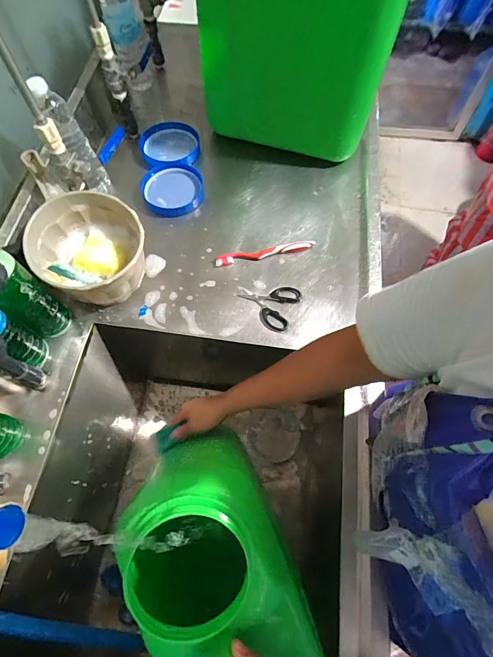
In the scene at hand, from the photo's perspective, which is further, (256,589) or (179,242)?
(179,242)

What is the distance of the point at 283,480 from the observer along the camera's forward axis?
2.695 feet

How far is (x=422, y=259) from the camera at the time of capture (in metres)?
1.706

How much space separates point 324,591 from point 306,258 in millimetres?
681

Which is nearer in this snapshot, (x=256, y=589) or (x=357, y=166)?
(x=256, y=589)

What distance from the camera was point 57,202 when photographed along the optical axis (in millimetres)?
545

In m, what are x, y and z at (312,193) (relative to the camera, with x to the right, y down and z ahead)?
(0.135, -0.274, 0.708)

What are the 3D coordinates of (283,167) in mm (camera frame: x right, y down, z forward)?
(77, -337, 729)

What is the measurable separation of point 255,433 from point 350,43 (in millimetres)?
810

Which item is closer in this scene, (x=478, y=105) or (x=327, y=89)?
(x=327, y=89)

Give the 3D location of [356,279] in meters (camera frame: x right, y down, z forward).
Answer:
(0.196, -0.088, 0.621)

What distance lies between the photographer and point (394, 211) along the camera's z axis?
1.830 m

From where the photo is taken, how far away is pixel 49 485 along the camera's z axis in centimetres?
56.6

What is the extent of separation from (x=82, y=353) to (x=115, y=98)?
19.61 inches

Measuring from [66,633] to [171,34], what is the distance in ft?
4.300

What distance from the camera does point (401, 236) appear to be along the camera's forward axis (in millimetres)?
1761

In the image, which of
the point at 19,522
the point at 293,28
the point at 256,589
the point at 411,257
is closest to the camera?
the point at 19,522

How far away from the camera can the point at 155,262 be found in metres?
0.629

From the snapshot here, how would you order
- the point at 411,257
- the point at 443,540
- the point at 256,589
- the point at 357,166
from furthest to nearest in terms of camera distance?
the point at 411,257 > the point at 357,166 > the point at 256,589 > the point at 443,540

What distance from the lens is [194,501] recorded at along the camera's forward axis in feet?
1.112

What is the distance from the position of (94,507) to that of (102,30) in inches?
33.69

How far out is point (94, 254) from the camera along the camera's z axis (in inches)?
22.29

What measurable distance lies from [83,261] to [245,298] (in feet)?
0.887
